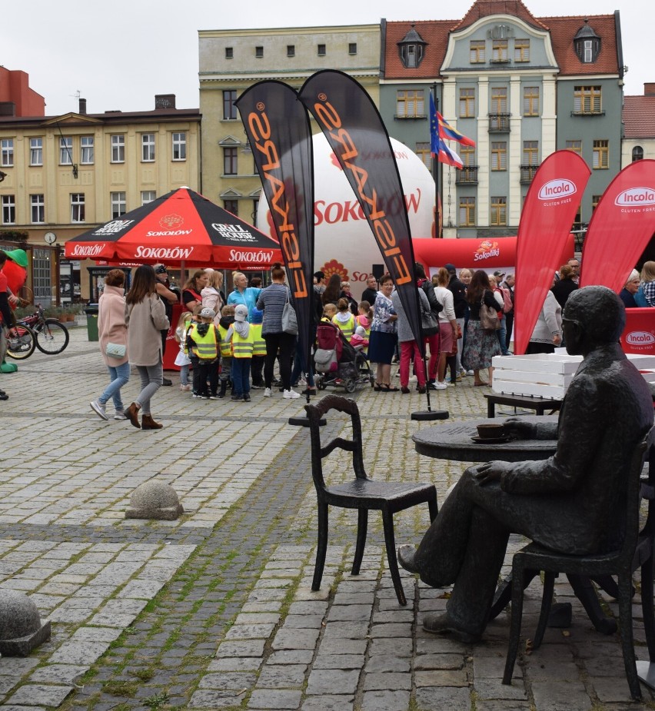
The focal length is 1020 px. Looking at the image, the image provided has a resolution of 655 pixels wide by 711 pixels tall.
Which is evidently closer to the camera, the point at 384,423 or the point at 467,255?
the point at 384,423

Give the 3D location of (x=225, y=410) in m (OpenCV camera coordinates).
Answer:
(-1.35, 0.72, 13.55)

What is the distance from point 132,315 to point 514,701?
839 cm

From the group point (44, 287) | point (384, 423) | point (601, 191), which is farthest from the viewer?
point (601, 191)

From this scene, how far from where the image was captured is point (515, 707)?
3795 millimetres

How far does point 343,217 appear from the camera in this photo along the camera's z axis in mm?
25203

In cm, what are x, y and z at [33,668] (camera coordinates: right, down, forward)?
(-124, 132, 430)

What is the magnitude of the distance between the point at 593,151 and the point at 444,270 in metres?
45.4

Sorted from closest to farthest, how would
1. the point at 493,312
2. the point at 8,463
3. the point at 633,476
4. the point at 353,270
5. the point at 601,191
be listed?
the point at 633,476
the point at 8,463
the point at 493,312
the point at 353,270
the point at 601,191

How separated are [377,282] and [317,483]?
1778 centimetres

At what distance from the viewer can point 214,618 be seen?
500cm

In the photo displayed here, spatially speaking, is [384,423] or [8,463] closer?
[8,463]

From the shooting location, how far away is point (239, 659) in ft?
14.5

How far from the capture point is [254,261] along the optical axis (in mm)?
17797

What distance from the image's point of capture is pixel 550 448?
4801 mm

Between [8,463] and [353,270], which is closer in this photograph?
[8,463]

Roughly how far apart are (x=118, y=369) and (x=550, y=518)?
345 inches

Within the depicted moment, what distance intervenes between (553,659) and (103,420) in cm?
879

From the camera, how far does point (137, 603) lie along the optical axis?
17.1 ft

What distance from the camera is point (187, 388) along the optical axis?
52.0 ft

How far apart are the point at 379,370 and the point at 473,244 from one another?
1169 centimetres

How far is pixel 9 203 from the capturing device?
65.4 m

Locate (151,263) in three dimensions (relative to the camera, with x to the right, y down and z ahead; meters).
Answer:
(-3.24, -1.70, 18.84)
